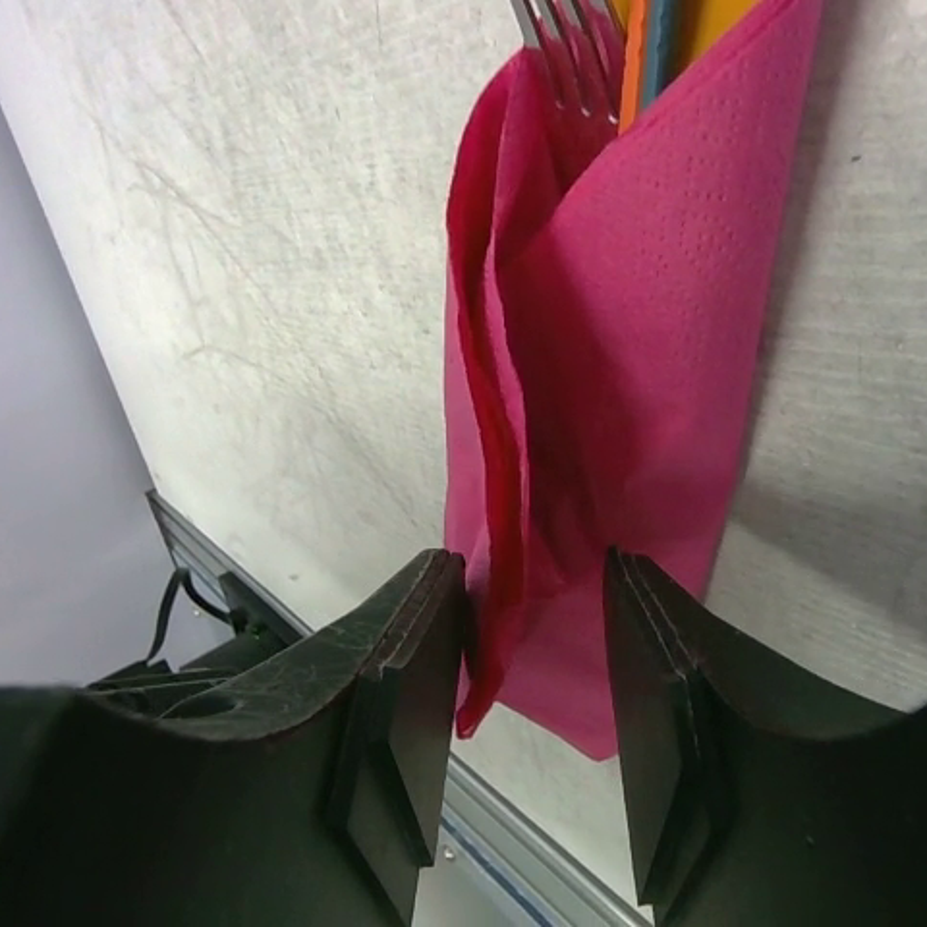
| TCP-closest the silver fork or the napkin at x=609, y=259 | napkin |
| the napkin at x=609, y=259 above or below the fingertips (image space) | above |
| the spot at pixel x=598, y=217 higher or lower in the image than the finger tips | higher |
